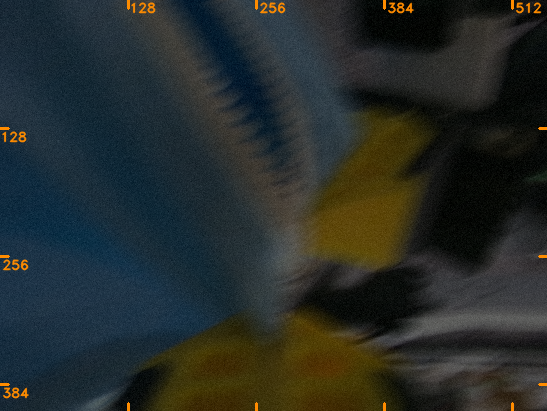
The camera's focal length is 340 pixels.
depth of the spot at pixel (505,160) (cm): 14
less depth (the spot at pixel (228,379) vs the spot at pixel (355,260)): spot at pixel (228,379)
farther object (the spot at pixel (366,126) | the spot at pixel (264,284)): spot at pixel (366,126)
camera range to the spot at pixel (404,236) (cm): 11
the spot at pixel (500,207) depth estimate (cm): 14
